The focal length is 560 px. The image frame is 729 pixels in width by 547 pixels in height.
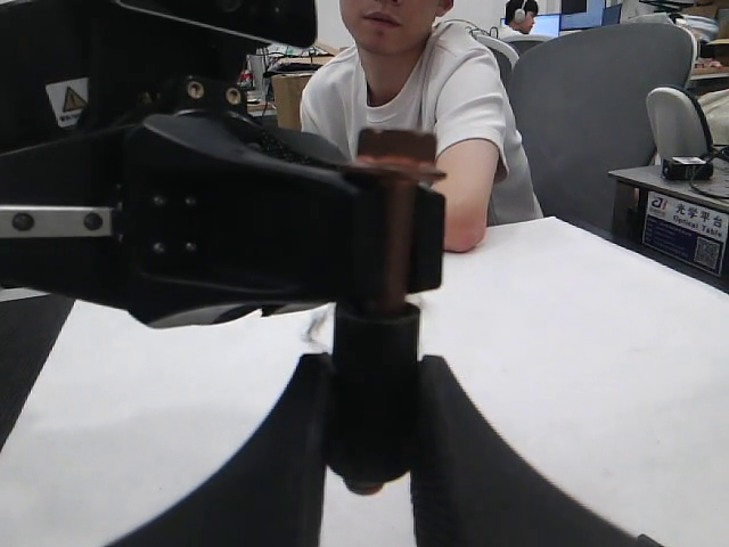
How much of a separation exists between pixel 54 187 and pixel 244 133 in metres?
0.05

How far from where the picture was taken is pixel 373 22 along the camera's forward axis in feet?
2.25

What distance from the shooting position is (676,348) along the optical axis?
42.1cm

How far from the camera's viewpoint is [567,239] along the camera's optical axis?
649 mm

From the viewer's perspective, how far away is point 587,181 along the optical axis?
1.10 m

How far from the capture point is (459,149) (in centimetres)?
67.1

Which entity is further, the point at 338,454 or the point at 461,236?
the point at 461,236

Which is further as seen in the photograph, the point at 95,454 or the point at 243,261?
the point at 95,454

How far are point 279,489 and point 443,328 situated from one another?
16.05 inches

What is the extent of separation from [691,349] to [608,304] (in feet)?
0.28

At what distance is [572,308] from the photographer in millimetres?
489

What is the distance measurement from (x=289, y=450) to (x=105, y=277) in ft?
0.27

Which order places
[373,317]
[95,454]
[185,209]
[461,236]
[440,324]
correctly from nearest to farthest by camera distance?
[373,317]
[185,209]
[95,454]
[440,324]
[461,236]

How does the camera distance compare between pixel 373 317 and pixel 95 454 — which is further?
pixel 95 454

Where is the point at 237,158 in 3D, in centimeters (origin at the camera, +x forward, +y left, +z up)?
(10.6, 2.6, 1.7)

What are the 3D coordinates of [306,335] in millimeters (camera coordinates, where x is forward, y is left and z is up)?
(470, 58, -73)

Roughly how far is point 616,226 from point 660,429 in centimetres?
42.4

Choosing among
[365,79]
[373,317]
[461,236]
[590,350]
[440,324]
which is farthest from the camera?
[365,79]

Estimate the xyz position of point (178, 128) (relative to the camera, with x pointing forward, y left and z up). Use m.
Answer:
(0.119, 0.042, 0.026)

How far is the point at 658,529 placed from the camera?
0.27 metres

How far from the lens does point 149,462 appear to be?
0.33 metres

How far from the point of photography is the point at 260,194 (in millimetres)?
104

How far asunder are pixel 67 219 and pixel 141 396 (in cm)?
30.6
